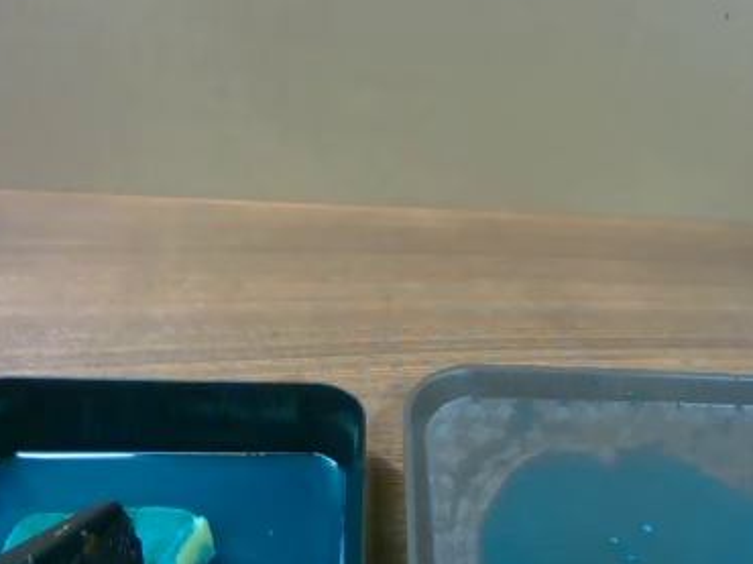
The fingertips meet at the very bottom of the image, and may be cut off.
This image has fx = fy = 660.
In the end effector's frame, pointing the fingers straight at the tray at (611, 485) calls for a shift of 73 millimetres to the right and 163 millimetres down.
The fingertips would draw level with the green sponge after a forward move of 113 millimetres.
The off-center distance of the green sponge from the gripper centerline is 112 millimetres to the left.
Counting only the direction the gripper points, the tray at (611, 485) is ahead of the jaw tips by 195 millimetres.
